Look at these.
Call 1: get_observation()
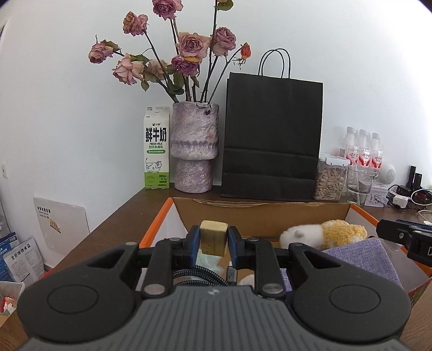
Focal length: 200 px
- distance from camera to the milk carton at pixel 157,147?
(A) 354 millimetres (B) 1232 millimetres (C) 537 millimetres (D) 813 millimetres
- (C) 537 millimetres
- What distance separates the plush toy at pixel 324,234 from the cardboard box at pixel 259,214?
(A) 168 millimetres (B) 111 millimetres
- (B) 111 millimetres
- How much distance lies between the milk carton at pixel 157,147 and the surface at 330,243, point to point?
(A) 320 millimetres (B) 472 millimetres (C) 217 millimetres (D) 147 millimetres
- (B) 472 millimetres
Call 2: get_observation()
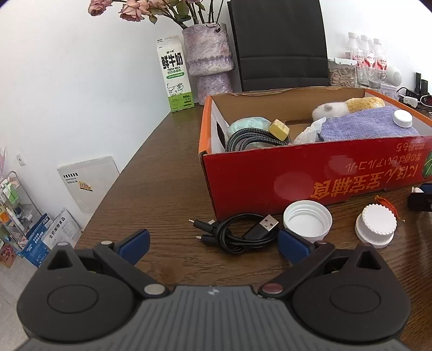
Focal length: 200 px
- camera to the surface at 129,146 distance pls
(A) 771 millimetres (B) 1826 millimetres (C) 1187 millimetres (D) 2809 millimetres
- (A) 771 millimetres
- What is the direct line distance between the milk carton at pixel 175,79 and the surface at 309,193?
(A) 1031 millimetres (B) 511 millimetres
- (B) 511 millimetres
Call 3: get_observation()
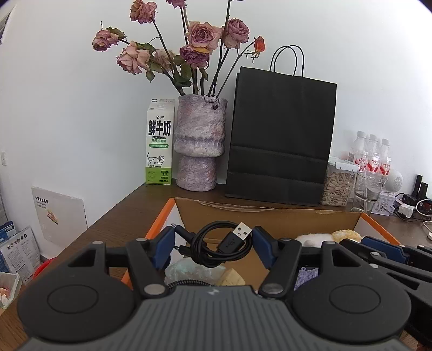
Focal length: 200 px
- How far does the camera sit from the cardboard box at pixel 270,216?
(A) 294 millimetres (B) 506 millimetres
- (A) 294 millimetres
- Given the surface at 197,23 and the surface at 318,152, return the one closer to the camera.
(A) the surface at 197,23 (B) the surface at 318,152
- (A) the surface at 197,23
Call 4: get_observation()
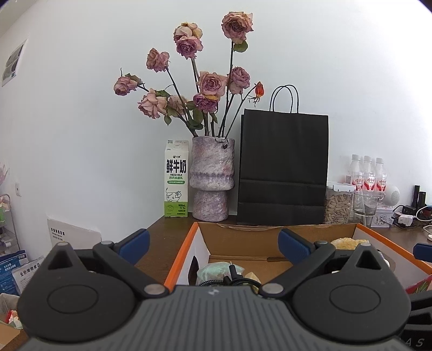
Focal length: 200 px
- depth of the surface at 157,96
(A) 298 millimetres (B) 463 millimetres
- (B) 463 millimetres
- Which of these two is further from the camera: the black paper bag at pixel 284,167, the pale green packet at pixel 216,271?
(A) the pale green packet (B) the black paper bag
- (B) the black paper bag
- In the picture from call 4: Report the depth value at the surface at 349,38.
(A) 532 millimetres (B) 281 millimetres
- (A) 532 millimetres
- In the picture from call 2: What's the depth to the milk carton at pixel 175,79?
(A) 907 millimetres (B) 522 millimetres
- (B) 522 millimetres
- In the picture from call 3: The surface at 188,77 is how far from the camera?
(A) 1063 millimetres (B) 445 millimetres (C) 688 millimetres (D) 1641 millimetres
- (B) 445 millimetres
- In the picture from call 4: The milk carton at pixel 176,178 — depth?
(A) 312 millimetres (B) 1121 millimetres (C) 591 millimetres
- (C) 591 millimetres
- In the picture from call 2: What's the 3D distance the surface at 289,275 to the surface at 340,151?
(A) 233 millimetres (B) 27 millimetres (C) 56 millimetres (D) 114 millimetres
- (D) 114 millimetres
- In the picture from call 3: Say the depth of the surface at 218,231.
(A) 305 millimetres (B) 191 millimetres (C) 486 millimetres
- (A) 305 millimetres
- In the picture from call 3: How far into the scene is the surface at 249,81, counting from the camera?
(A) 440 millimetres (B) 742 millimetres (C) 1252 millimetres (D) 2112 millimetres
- (A) 440 millimetres
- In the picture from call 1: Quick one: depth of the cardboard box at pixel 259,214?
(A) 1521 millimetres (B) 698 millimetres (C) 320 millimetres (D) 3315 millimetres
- (C) 320 millimetres
